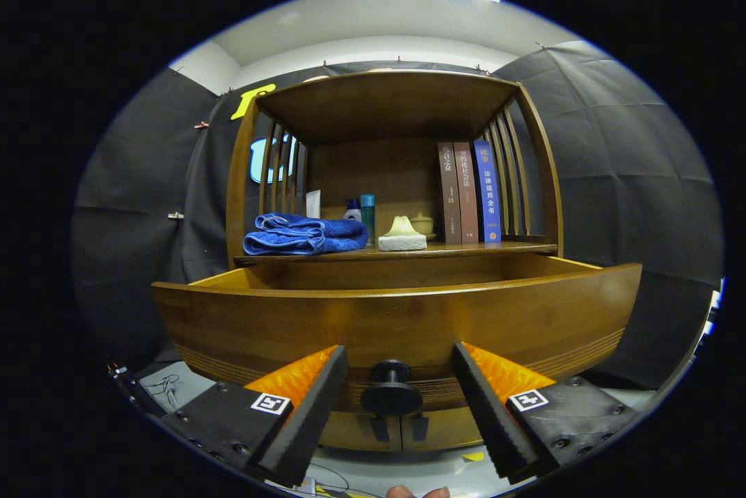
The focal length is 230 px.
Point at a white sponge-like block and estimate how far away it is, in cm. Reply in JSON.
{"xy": [402, 245], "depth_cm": 32.4}
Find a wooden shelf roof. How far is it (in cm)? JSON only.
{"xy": [388, 104], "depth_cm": 40.5}
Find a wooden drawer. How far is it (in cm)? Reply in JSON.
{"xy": [394, 315], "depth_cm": 13.8}
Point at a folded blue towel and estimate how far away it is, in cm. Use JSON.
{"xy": [300, 234], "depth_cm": 31.6}
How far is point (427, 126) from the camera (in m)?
0.53
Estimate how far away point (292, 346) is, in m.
0.14
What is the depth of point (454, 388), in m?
0.14
